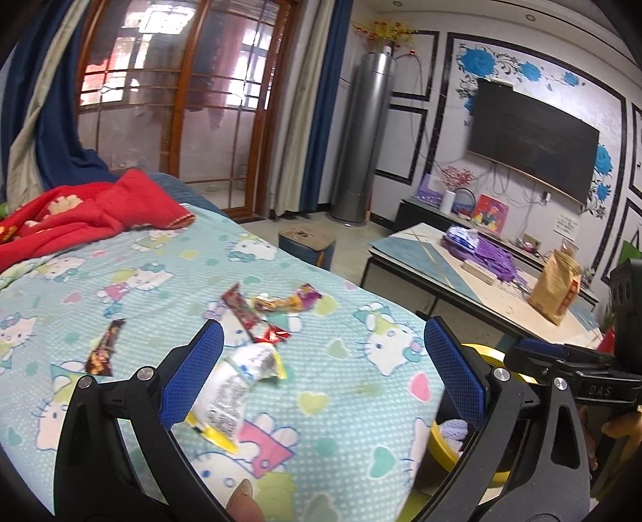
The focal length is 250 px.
<question>How much distance separates the camera from the spot at (384, 308)?
a) 22 cm
b) 35 cm</question>
<answer>b</answer>
<question>the camera and the spot at (338, 230) more than 100 cm apart?
a) Yes
b) No</question>
<answer>a</answer>
<question>What is the depth value of the spot at (425, 210)?
a) 300 cm
b) 185 cm
c) 488 cm</question>
<answer>b</answer>
<question>From this vantage point, how far off is the spot at (363, 132)?
a) 107 cm
b) 210 cm</question>
<answer>b</answer>
<question>distance camera the spot at (338, 231)
a) 154 cm
b) 225 cm</question>
<answer>b</answer>
<question>From the spot at (338, 230), how far is the spot at (363, 132)?
a) 33 cm
b) 167 cm
c) 97 cm
d) 57 cm</question>
<answer>c</answer>
